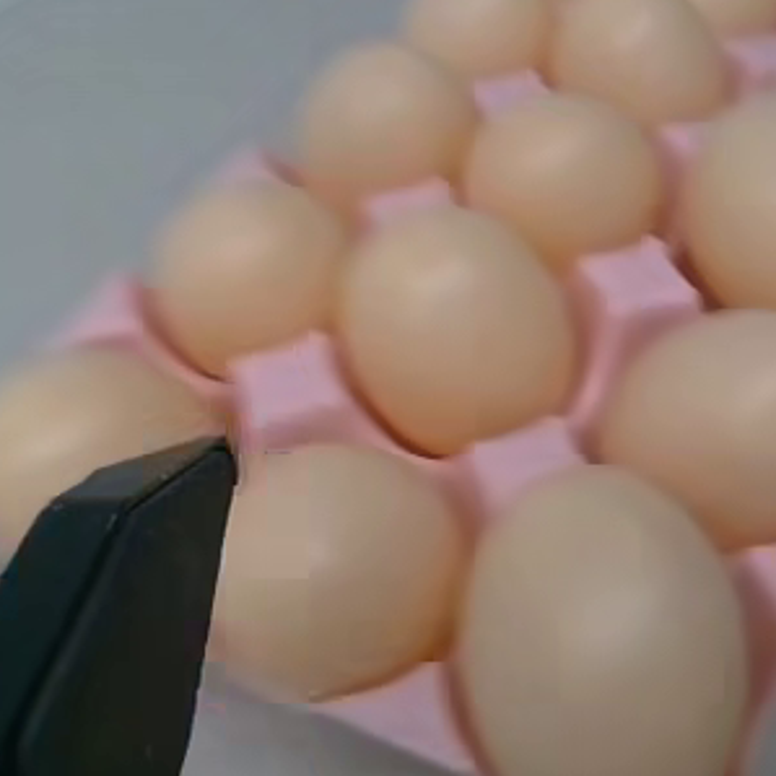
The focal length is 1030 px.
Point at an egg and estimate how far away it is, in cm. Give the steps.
Location: (598, 657)
Edges: (459, 684), (744, 627)
Size in the image = √((744 − 459)² + (684 − 627)²) = 291 px
True size ≈ 3.7 cm
Distance from the camera = focal length × true size / size in the image = 1030 × 3.7 / 291 = 13.1 cm
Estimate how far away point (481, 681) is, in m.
0.130
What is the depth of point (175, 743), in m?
0.082
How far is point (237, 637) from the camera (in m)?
0.133
